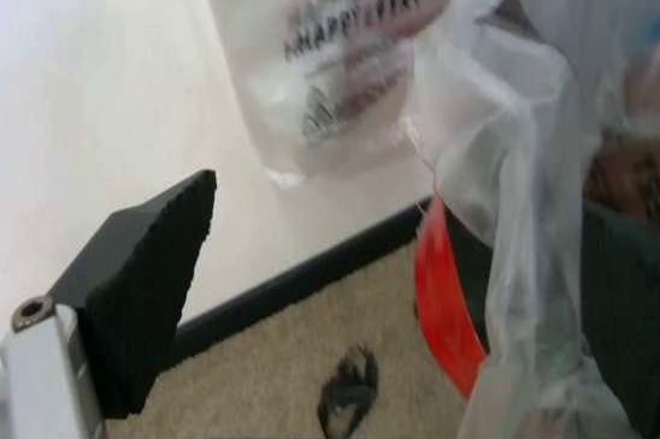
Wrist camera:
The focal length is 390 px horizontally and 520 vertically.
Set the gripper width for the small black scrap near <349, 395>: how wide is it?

Around 6.1 centimetres across.

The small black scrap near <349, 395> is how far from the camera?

I'd say 49.8 centimetres.

